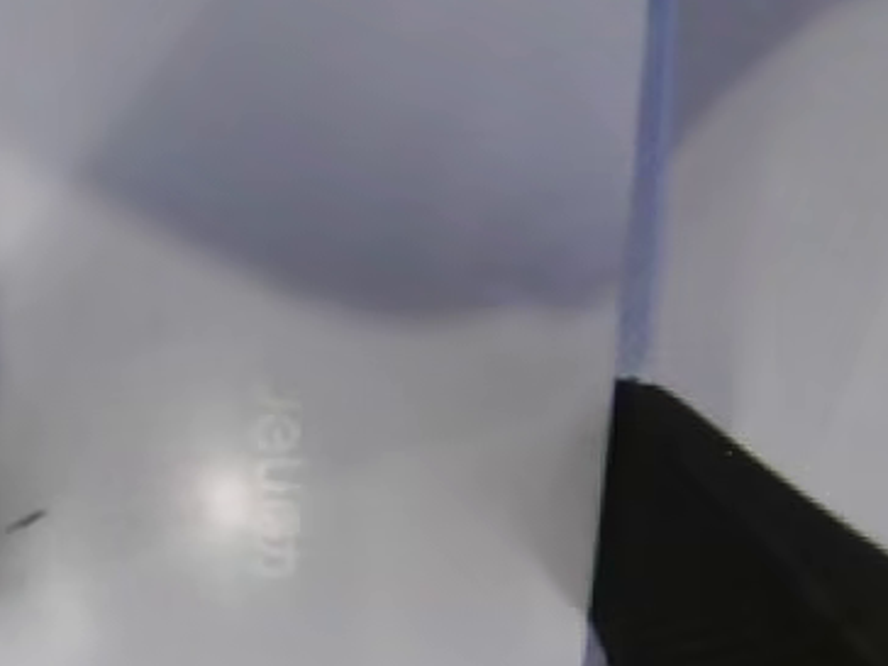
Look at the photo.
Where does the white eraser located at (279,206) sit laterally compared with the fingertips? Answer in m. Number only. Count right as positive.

+0.002

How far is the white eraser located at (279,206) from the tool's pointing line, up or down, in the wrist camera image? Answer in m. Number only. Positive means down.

-0.031

